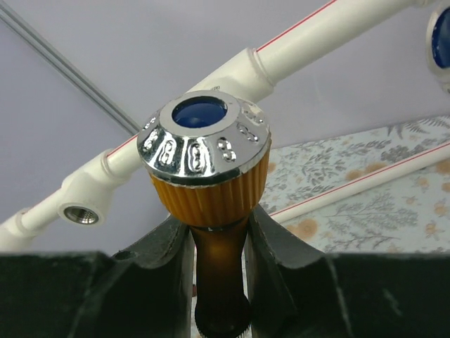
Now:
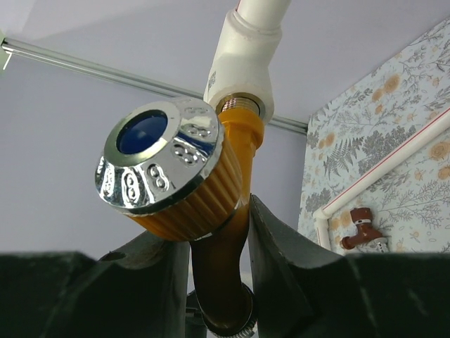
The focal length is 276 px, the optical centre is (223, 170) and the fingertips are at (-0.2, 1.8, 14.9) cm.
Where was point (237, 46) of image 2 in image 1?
[244, 78]
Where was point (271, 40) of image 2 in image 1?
[269, 89]
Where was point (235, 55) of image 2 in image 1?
[239, 83]
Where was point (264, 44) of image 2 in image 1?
[264, 88]
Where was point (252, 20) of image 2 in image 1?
[268, 66]
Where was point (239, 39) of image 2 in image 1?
[250, 74]
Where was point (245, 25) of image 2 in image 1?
[260, 66]
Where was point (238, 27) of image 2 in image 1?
[255, 64]
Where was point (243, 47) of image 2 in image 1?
[249, 82]
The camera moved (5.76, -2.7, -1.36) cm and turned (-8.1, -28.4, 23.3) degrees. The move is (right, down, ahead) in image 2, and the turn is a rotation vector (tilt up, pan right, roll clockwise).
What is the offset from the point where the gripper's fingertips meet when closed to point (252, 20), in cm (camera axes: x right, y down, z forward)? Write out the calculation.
Match in image 1: (268, 66)
Lens distortion: small
With the camera's turn undone = (268, 66) rotated by (8.1, 28.4, -23.3) degrees = (368, -52)
Parallax in x = 368 − 252 = 116 px
Pixels from centre = 368 − 223 = 145 px
Depth = (focal length × move right − pixels from centre × move ahead) ÷ parallax = (276 × 5.76 − 145 × (-1.36)) ÷ 116 = (1589.76 − (-197.2)) ÷ 116 = 1786.96 ÷ 116 = 15.4 cm
Right of the camera = (x − centre x) × depth ÷ focal length = (252 − 223) × 15.4 ÷ 276 = 1.6 cm
Down from the camera = (y − centre y) × depth ÷ focal length = (20 − 170) × 15.4 ÷ 276 = -8.4 cm
Offset = (right, down, depth) − fingertips = (1.6, -8.4, 15.4) − (-0.2, 1.8, 14.9) = (1.8, -10.2, 0.5) cm
If I closed now, would that point be between the fingertips? no
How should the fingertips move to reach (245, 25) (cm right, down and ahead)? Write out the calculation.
Match in image 1: (260, 66)
Lens distortion: small
With the camera's turn undone = (260, 66) rotated by (8.1, 28.4, -23.3) degrees = (357, -45)
Parallax in x = 357 − 245 = 112 px
Pixels from centre = 357 − 223 = 134 px
Depth = (focal length × move right − pixels from centre × move ahead) ÷ parallax = (276 × 5.76 − 134 × (-1.36)) ÷ 112 = (1589.76 − (-182.24)) ÷ 112 = 1772 ÷ 112 = 15.8 cm
Right of the camera = (x − centre x) × depth ÷ focal length = (245 − 223) × 15.8 ÷ 276 = 1.3 cm
Down from the camera = (y − centre y) × depth ÷ focal length = (25 − 170) × 15.8 ÷ 276 = -8.3 cm
Offset = (right, down, depth) − fingertips = (1.3, -8.3, 15.8) − (-0.2, 1.8, 14.9) = (1.5, -10.1, 0.9) cm
If I closed now, would that point be between the fingertips? no
